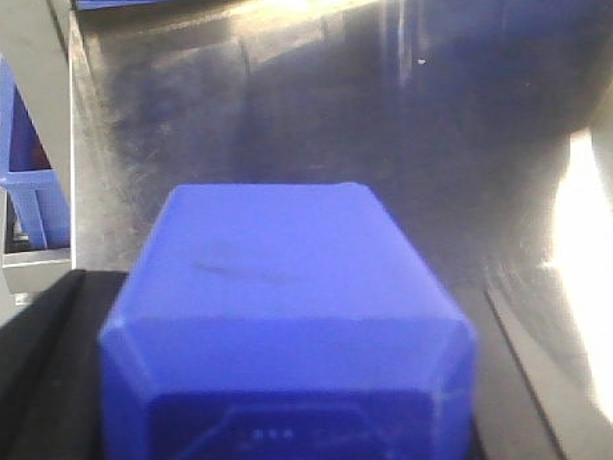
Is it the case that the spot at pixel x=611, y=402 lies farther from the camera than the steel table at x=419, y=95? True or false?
False

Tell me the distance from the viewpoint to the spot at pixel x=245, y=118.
44.7 cm

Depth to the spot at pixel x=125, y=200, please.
40.1 cm

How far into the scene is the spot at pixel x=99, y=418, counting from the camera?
7.9 cm

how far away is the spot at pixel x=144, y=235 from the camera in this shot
38.8 cm

